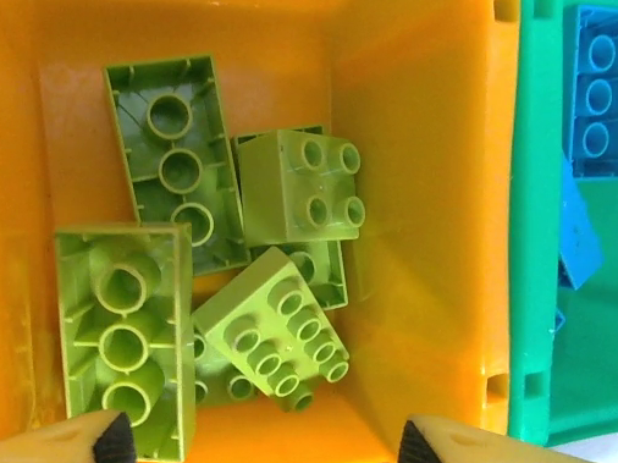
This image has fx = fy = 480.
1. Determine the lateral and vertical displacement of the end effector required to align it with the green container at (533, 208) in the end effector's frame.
6.2 cm right, 3.4 cm up
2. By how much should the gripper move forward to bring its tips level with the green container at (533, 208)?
3.7 cm
